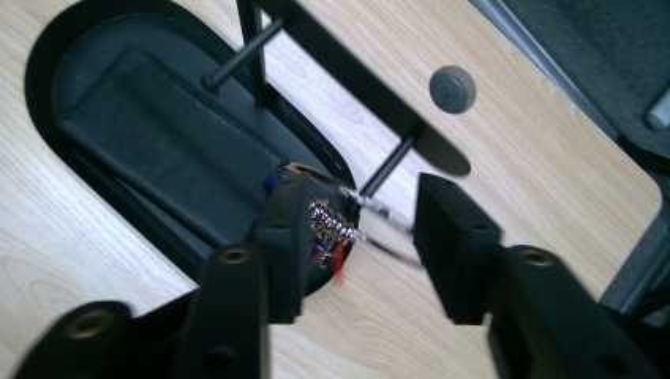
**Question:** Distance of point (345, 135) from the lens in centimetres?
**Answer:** Depth: 32.0 cm.

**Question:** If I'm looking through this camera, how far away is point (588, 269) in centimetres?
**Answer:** That's 34.7 cm.

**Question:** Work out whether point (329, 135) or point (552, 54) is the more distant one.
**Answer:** Point (552, 54) is deeper.

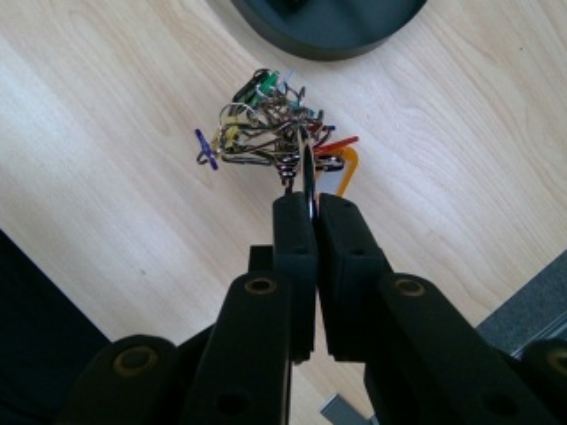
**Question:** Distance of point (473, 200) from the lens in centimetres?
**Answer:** Depth: 31.1 cm.

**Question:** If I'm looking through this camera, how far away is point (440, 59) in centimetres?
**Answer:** That's 29.5 cm.

